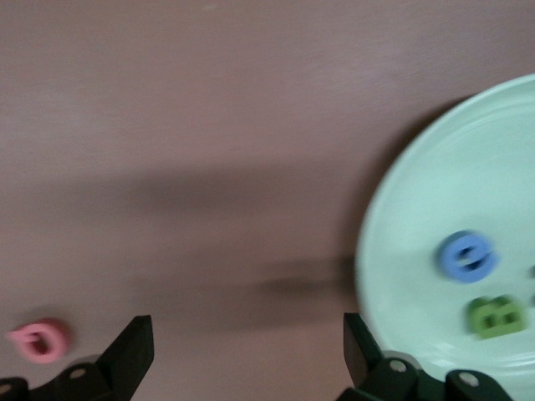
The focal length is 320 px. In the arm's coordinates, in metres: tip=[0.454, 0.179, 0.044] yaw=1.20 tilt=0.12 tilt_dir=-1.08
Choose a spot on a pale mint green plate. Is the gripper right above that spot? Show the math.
Pale mint green plate: pixel (465, 175)
Where the gripper would land: (258, 276)
Offset right in the image ~ 0.124 m
Offset up in the image ~ 0.068 m
Image right, in the arm's axes = (cos(yaw), sin(yaw)) = (cos(1.20), sin(1.20)) = (0.362, 0.932)
Image up, in the arm's axes = (-sin(yaw), cos(yaw)) = (-0.932, 0.362)
Move = offset right * image right + offset up * image up = 0.124 * (0.362, 0.932) + 0.068 * (-0.932, 0.362) = (-0.018, 0.140) m
Goal = tip + move = (0.454, 0.179) + (-0.018, 0.140) = (0.436, 0.319) m
Length of the move = sqrt((-0.018)**2 + 0.140**2) = 0.141 m
Lined up (within 0.02 m)? 0.141 >= 0.02, so no
